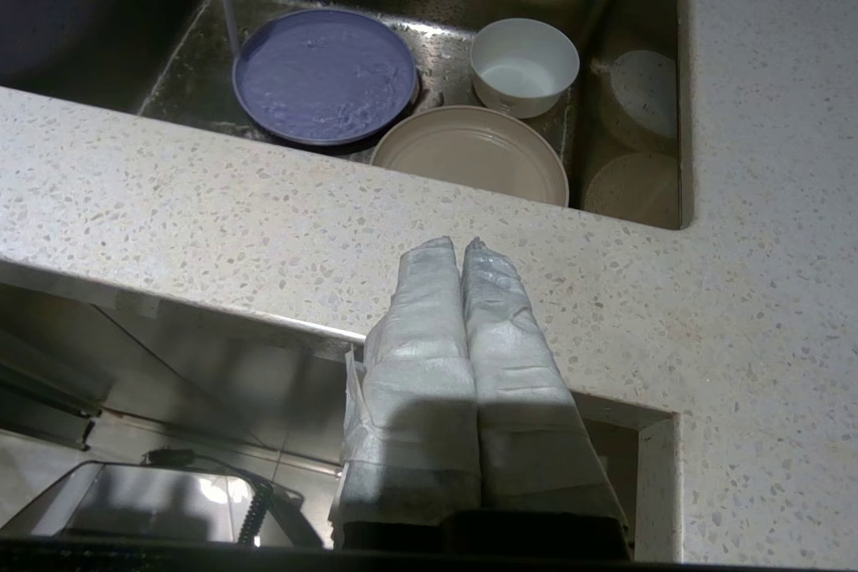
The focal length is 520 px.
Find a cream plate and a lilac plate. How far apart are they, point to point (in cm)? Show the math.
Cream plate: pixel (473, 153), depth ≈ 54.5 cm
Lilac plate: pixel (324, 75), depth ≈ 57.2 cm
Offset in the image plane ≈ 18.7 cm
Depth offset = 57.2 − 54.5 = 2.7 cm
Distance = √(offset in the image plane² + depth offset²) = √(18.7² + 2.7²) = 18.9 cm
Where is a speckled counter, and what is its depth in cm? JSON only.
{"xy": [798, 323], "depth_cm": 24.4}
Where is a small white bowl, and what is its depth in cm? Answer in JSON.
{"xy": [525, 67], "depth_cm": 60.0}
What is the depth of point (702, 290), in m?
0.249
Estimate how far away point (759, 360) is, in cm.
23.4
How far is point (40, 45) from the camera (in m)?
0.428
